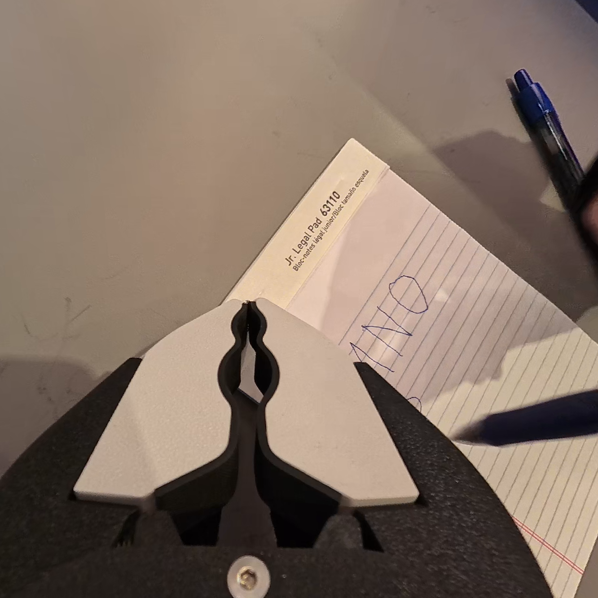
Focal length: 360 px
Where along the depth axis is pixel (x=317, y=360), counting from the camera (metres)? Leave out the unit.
0.097
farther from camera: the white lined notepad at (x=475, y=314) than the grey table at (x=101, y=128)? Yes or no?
Yes
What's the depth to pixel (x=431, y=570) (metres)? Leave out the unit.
0.054
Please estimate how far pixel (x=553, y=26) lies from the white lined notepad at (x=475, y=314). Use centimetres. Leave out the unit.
19.2
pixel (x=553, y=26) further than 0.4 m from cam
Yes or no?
No
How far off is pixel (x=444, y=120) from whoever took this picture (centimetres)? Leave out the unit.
20.9
